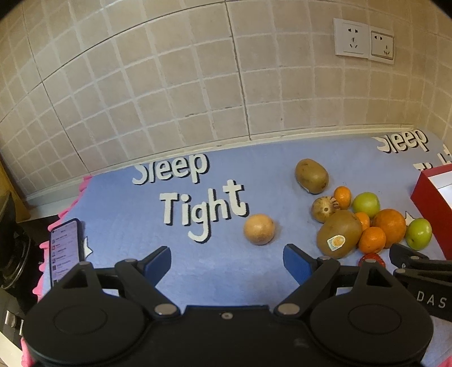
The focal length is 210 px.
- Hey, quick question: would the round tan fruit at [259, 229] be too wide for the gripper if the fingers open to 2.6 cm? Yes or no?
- Yes
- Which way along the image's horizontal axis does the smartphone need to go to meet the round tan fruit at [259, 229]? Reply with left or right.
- Right
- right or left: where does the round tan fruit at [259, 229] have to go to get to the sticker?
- Right
